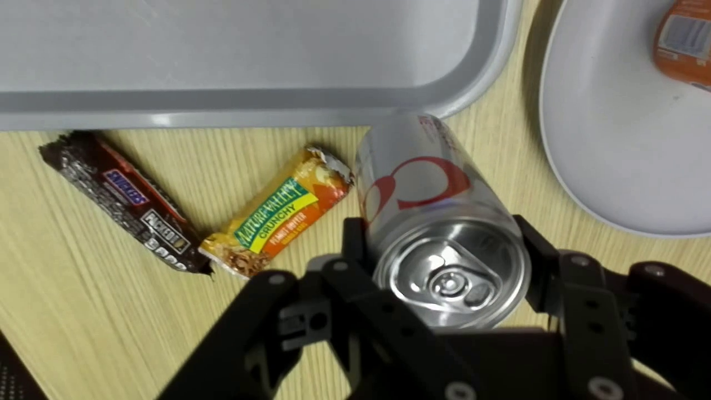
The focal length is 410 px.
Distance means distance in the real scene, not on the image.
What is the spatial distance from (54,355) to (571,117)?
49.0 centimetres

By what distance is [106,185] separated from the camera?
0.267 meters

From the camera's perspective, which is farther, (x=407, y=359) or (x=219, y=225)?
(x=219, y=225)

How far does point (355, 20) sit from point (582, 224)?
0.235m

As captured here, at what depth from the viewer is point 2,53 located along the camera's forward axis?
244 millimetres

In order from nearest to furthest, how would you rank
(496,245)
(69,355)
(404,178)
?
(496,245), (404,178), (69,355)

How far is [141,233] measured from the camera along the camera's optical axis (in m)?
0.282

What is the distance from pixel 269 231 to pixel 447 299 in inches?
6.82

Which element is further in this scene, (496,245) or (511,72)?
(511,72)

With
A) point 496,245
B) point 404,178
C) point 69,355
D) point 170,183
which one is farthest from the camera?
point 69,355

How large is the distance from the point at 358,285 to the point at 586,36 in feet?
0.749

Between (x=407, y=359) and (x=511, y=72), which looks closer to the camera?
(x=407, y=359)

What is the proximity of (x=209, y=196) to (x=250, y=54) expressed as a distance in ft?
0.366

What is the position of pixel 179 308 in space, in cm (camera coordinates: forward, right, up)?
(35.8, -15.8, -10.0)

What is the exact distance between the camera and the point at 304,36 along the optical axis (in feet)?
0.799

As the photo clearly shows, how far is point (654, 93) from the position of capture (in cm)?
26.5

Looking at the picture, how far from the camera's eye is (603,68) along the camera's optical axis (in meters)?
0.256

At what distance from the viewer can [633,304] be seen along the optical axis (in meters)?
0.117

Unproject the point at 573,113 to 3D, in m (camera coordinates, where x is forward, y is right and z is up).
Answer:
(0.268, 0.142, 0.055)

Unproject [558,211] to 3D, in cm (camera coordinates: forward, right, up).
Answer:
(31.5, 15.5, -1.2)

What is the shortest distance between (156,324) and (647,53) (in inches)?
17.03

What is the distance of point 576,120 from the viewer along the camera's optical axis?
271 mm

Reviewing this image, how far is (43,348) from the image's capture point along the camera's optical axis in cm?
37.9
